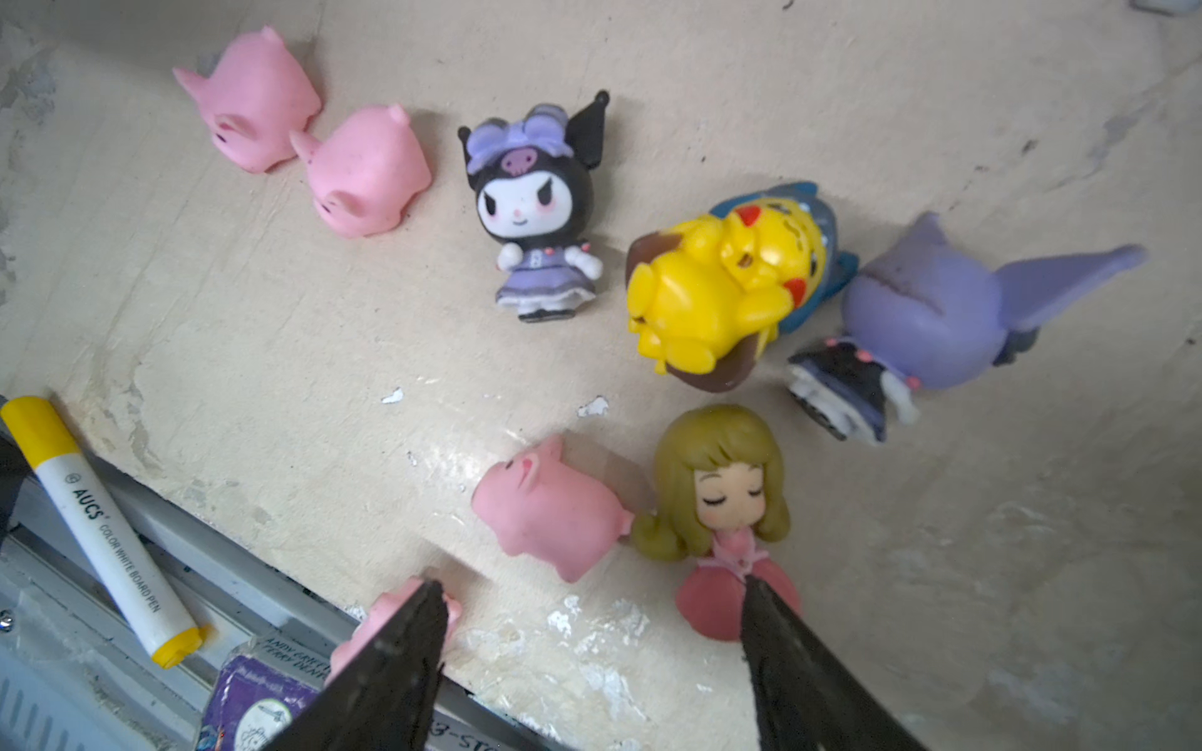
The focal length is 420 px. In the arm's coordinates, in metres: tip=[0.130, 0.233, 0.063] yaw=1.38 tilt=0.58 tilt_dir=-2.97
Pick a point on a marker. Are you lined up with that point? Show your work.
Marker: pixel (97, 526)
Going straight down, the gripper lands at: (615, 556)
Error right in the picture ≈ -0.227 m
Error up in the picture ≈ -0.005 m (as if seen from straight overhead; perspective puts the point's pixel above the landing spot)
Picture right, in the arm's axes = (cos(yaw), sin(yaw)) = (cos(1.38), sin(1.38)) = (0.190, 0.982)
Picture up, in the arm's axes = (-sin(yaw), cos(yaw)) = (-0.982, 0.190)
Move = error right * picture right + error up * picture up = -0.227 * (0.190, 0.982) + (-0.005) * (-0.982, 0.190) = (-0.038, -0.224) m
Target = tip + move = (0.130, 0.233) + (-0.038, -0.224) = (0.092, 0.009) m
Distance to move = sqrt((-0.038)^2 + (-0.224)^2) = 0.227 m
Lined up (within 0.02 m)? 0.227 >= 0.02, so no
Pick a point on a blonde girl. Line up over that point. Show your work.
Blonde girl: pixel (722, 495)
Going straight down, the gripper lands at: (615, 556)
Error right in the picture ≈ 0.030 m
Error up in the picture ≈ 0.021 m
Picture right, in the arm's axes = (cos(yaw), sin(yaw)) = (cos(1.38), sin(1.38)) = (0.190, 0.982)
Picture up, in the arm's axes = (-sin(yaw), cos(yaw)) = (-0.982, 0.190)
Move = error right * picture right + error up * picture up = 0.030 * (0.190, 0.982) + 0.021 * (-0.982, 0.190) = (-0.015, 0.033) m
Target = tip + move = (0.130, 0.233) + (-0.015, 0.033) = (0.115, 0.266) m
Distance to move = sqrt((-0.015)^2 + 0.033^2) = 0.036 m
Already lined up (within 0.02 m)? 0.036 >= 0.02, so no
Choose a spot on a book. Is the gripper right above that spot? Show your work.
Book: pixel (260, 703)
Going straight down, the gripper lands at: (615, 556)
Error right in the picture ≈ -0.130 m
Error up in the picture ≈ -0.058 m
Picture right, in the arm's axes = (cos(yaw), sin(yaw)) = (cos(1.38), sin(1.38)) = (0.190, 0.982)
Picture up, in the arm's axes = (-sin(yaw), cos(yaw)) = (-0.982, 0.190)
Move = error right * picture right + error up * picture up = -0.130 * (0.190, 0.982) + (-0.058) * (-0.982, 0.190) = (0.032, -0.139) m
Target = tip + move = (0.130, 0.233) + (0.032, -0.139) = (0.162, 0.094) m
Distance to move = sqrt(0.032^2 + (-0.139)^2) = 0.143 m
Lined up (within 0.02 m)? 0.143 >= 0.02, so no
